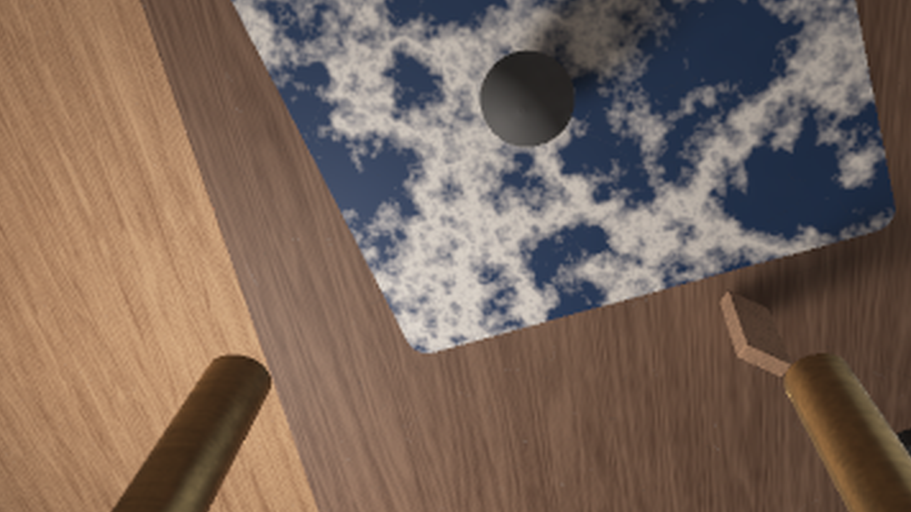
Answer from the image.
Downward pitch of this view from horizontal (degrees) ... 61
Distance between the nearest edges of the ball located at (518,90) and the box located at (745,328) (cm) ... 19.6
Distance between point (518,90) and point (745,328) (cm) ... 24.4
